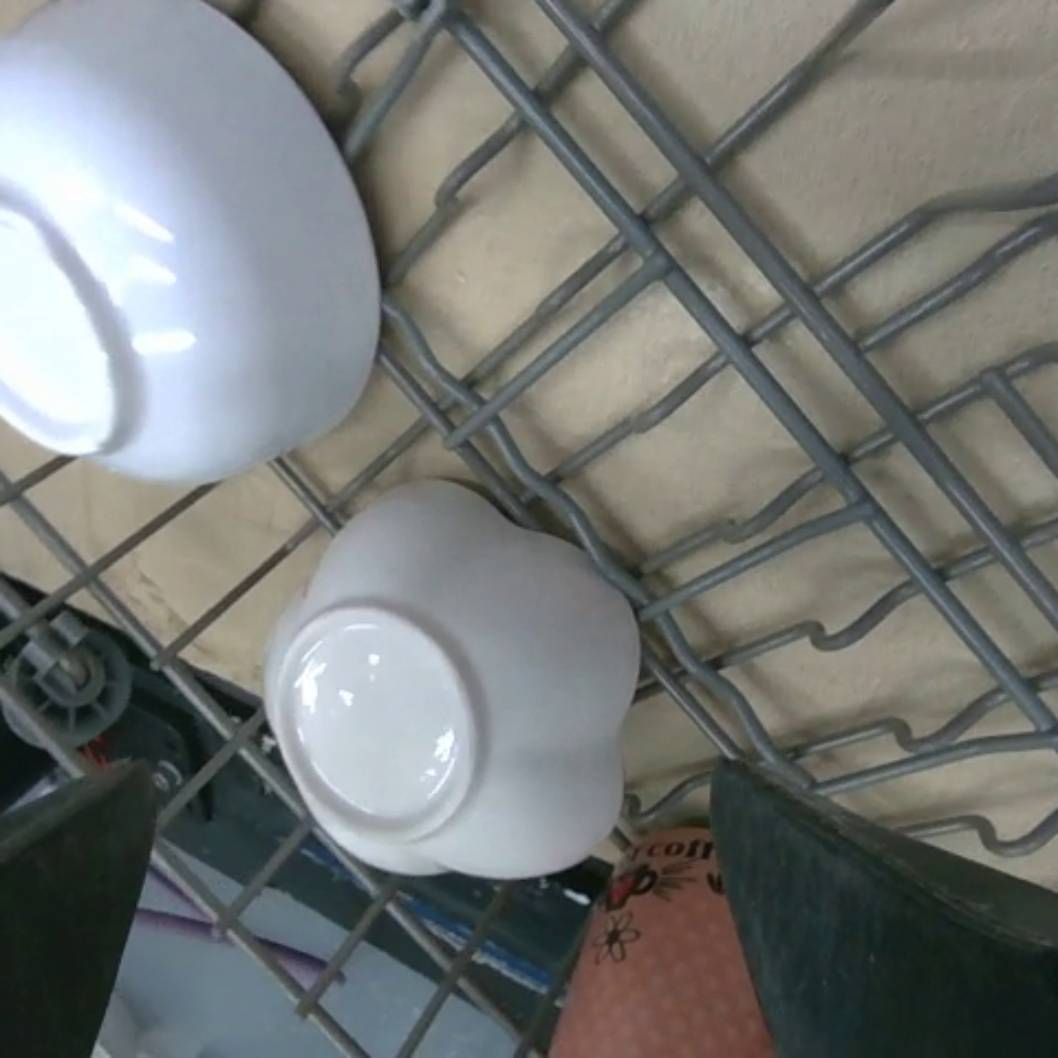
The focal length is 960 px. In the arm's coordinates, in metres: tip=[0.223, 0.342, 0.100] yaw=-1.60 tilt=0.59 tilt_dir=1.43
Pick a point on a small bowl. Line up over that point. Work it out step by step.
Small bowl: pixel (146, 265)
Going straight down, the gripper lands at: (657, 485)
Error right in the picture ≈ -0.084 m
Error up in the picture ≈ 0.051 m
Picture right, in the arm's axes = (cos(yaw), sin(yaw)) = (cos(-1.60), sin(-1.60)) = (-0.029, -1.000)
Picture up, in the arm's axes = (-sin(yaw), cos(yaw)) = (1.000, -0.029)
Move = error right × picture right + error up × picture up = -0.084 × (-0.029, -1.000) + 0.051 × (1.000, -0.029) = (0.053, 0.083) m
New position = tip + move = (0.223, 0.342) + (0.053, 0.083) = (0.276, 0.425) m
Distance to move = √(0.053² + 0.083²) = 0.098 m
Lined up to begin with (within 0.02 m)? 0.098 ≥ 0.02, so no
